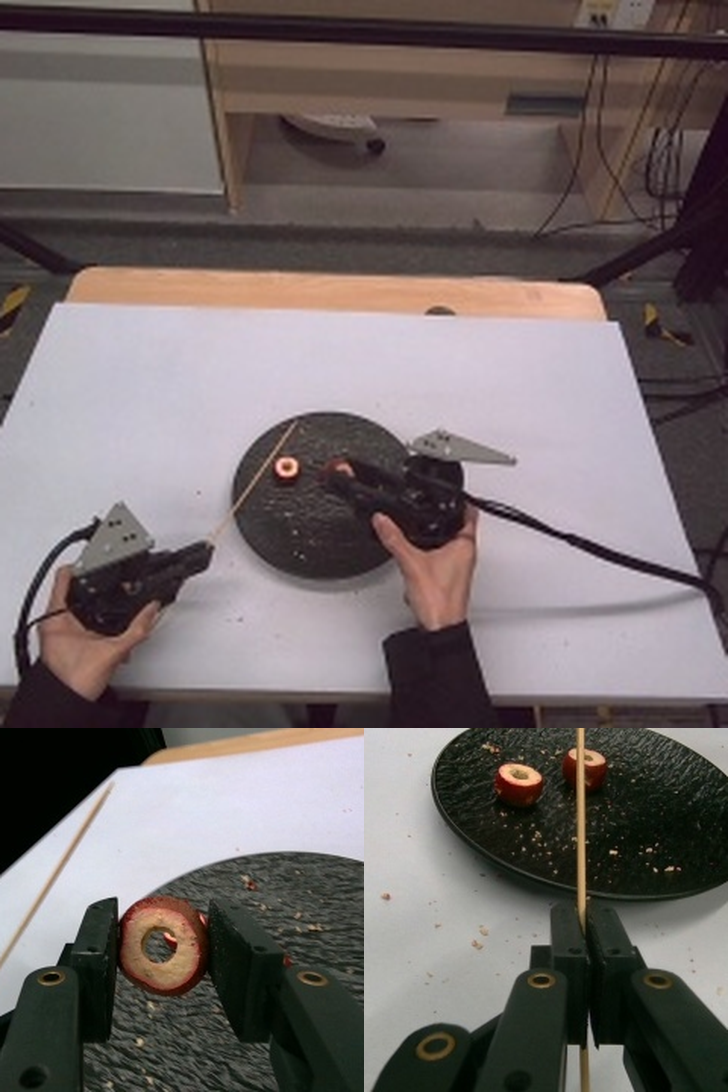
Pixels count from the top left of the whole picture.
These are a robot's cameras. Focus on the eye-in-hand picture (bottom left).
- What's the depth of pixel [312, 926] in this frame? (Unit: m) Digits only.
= 0.195
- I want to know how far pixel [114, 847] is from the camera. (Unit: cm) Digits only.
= 38.9
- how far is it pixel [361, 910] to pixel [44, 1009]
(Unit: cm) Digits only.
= 17.6
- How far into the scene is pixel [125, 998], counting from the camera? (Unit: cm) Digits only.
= 20.6
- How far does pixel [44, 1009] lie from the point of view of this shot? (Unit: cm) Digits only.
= 5.8
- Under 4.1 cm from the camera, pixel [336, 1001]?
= No.
